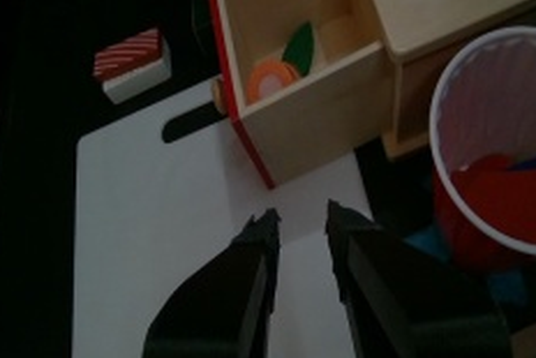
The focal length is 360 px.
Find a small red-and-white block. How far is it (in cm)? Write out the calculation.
Pixel: (137, 63)
Edge pixels: (102, 80), (166, 48)
Size in the image = √((166 - 102)² + (80 - 48)²) = 72 px
True size ≈ 7.4 cm
Depth = focal length · true size / size in the image = 360 · 7.4 / 72 = 37.0 cm
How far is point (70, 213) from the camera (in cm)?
36.5
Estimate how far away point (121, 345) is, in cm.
29.9
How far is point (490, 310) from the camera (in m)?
0.075
